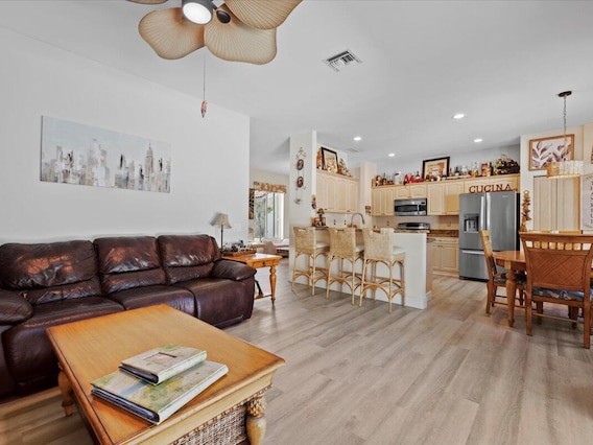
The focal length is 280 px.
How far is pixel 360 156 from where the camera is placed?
6843mm

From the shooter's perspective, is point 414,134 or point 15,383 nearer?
point 15,383

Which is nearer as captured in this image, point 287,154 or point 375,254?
point 375,254

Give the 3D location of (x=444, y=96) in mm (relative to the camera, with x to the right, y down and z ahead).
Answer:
(1913, -1640, 3704)

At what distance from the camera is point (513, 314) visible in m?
3.17

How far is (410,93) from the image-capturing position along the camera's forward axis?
143 inches

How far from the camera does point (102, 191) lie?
117 inches

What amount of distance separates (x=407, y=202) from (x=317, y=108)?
3.94 m

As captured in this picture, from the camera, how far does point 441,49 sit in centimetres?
271

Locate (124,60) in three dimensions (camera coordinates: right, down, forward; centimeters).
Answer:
(-182, -171, 284)

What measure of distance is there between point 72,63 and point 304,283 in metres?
4.47

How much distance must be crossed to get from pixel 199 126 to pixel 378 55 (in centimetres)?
244

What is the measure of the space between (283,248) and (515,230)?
220 inches

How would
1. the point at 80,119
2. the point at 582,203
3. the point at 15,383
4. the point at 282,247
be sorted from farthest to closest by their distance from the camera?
the point at 282,247 → the point at 582,203 → the point at 80,119 → the point at 15,383

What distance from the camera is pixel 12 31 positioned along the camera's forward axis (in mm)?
2393

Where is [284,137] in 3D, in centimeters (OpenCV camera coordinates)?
(-25, -170, 551)

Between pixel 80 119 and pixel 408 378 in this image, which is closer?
pixel 408 378

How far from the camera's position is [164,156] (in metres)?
3.46

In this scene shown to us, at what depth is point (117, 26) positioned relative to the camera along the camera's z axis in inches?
92.6

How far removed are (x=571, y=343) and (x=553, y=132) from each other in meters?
3.86

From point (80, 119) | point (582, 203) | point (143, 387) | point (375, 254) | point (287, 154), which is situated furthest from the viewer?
point (287, 154)

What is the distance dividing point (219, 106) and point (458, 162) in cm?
554

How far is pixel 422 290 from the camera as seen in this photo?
3.85m
